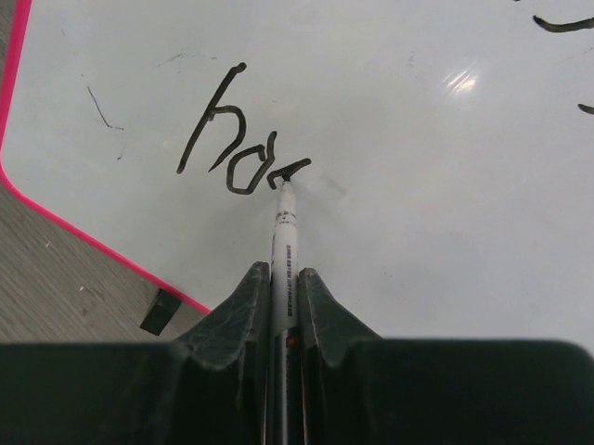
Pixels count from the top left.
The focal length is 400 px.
Can you tell me which is farther away, the point at (355, 153) or the point at (283, 363)?
A) the point at (283, 363)
B) the point at (355, 153)

B

In this picture, how far from the camera is the point at (449, 84)?
A) 154 mm
B) 89 mm
C) 266 mm
D) 51 mm

A

I need the actual distance from the point at (84, 87) to the point at (449, 84), not the on-screen one.
A) 92 mm
B) 158 mm

B

Would the point at (269, 251) be farther from the viewpoint than the point at (556, 86)?
A) Yes
B) No

A

At what distance from the camera does the point at (84, 87) appear?
A) 181 mm
B) 45 mm
C) 363 mm
D) 91 mm

A

Could you work out the distance between the point at (269, 251) and the point at (355, 153)?
A) 611 mm
B) 299 mm
C) 147 mm
D) 72 mm

D

What's the camera's distance to the point at (292, 143)?
A) 119 mm
B) 179 mm
C) 270 mm

B

